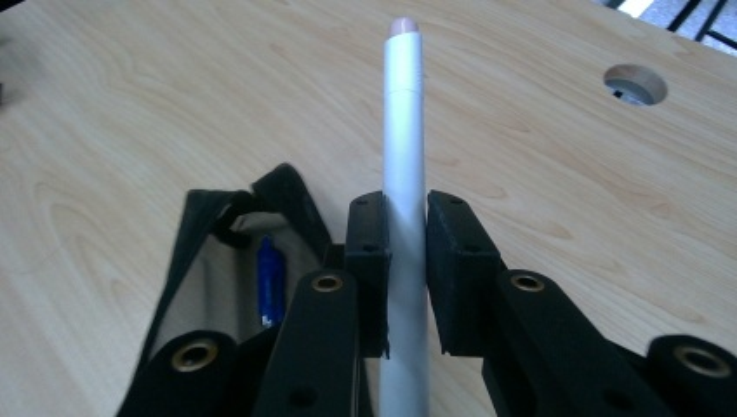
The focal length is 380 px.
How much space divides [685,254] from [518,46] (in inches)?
8.57

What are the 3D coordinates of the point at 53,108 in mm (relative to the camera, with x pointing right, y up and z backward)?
(-277, 87, -329)

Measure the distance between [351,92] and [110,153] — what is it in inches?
7.97

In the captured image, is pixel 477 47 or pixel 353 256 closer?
pixel 353 256

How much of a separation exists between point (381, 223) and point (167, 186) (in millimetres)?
248

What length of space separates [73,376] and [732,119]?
495mm

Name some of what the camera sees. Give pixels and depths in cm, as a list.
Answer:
- case (216, 261): 25.2 cm
- white pen (404, 148): 10.6 cm
- blue pen (270, 282): 23.8 cm

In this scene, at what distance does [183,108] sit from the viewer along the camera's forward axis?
32.3 centimetres

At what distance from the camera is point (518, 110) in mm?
308

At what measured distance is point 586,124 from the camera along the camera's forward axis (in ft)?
0.978

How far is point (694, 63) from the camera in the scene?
327 millimetres

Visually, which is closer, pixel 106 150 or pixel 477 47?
pixel 106 150

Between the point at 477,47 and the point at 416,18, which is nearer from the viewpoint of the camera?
the point at 477,47

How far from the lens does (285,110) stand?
317 millimetres

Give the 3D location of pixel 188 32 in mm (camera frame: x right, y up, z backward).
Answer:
(-179, 176, -374)

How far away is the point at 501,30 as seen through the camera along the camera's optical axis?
358mm

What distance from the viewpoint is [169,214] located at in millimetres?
271

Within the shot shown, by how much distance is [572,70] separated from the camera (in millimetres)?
328
